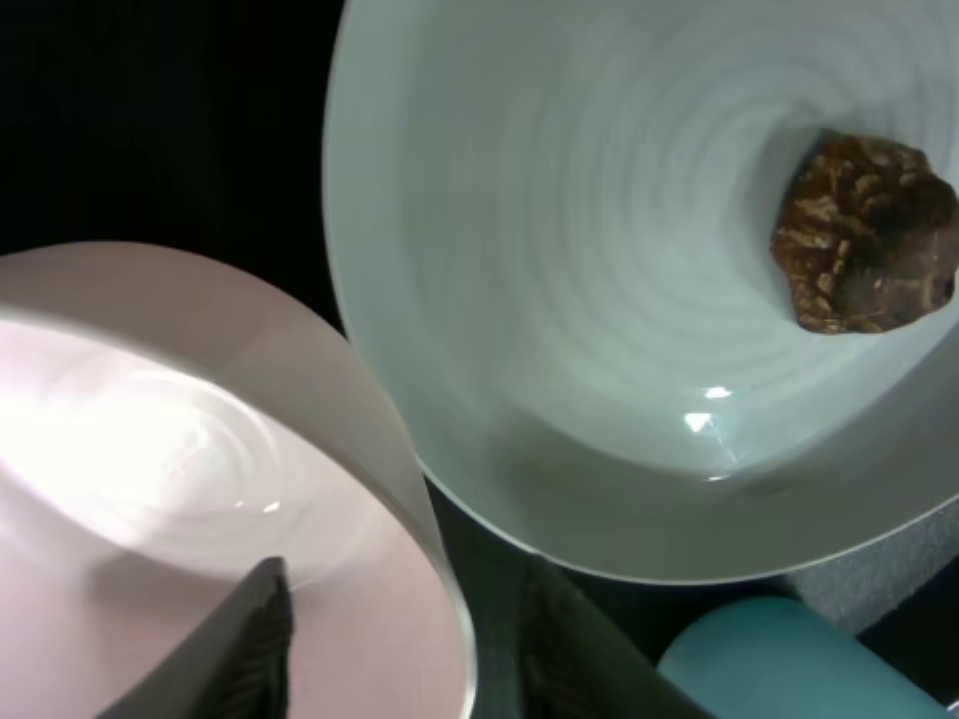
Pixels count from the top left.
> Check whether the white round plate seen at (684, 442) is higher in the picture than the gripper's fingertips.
yes
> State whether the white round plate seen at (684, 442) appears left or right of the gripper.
right
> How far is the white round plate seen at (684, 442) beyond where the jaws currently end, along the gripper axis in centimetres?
6.6 centimetres
